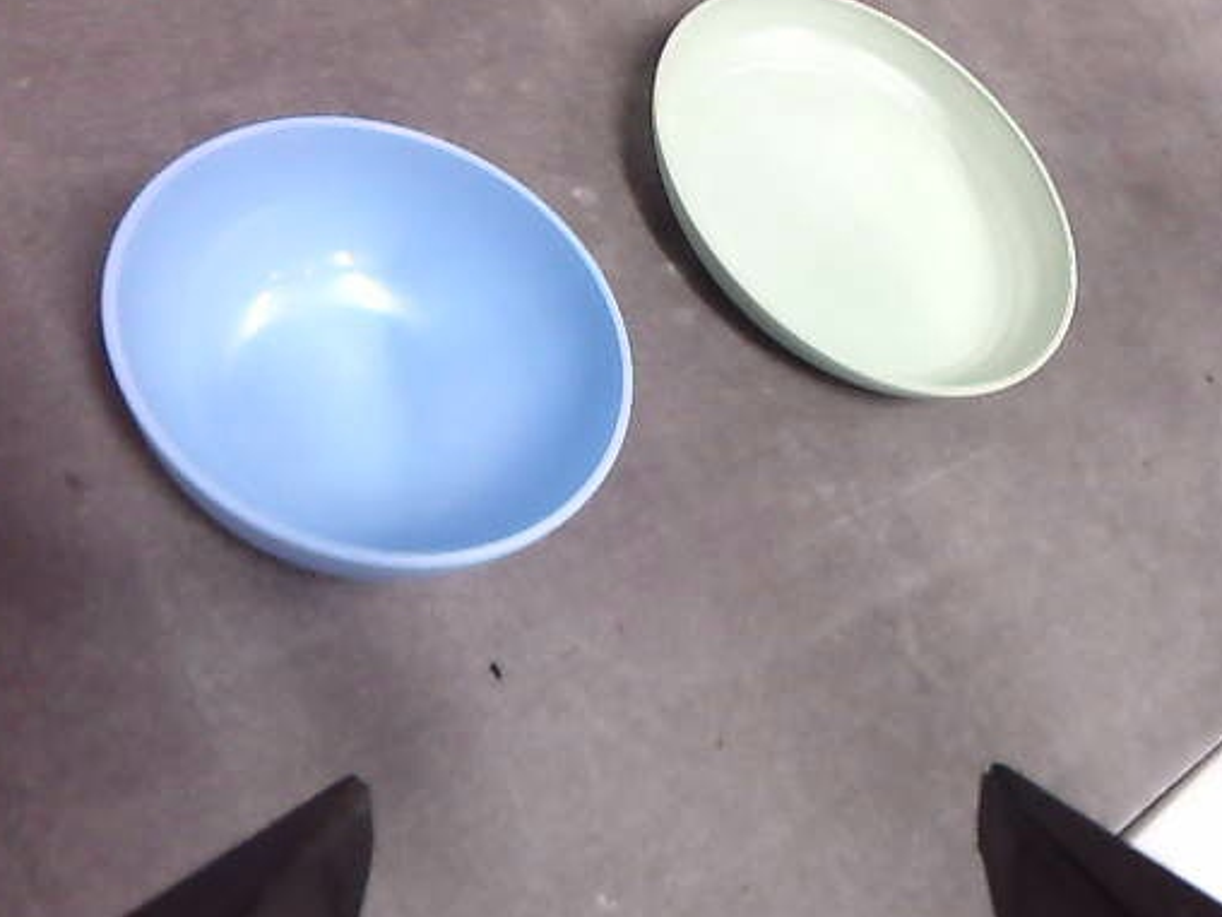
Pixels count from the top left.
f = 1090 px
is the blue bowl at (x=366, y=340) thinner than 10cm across No.
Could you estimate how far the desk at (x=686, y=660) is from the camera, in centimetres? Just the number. 35
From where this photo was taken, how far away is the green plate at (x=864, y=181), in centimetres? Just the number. 48
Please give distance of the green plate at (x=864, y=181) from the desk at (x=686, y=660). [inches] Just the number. 10
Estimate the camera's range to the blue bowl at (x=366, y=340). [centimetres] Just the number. 34
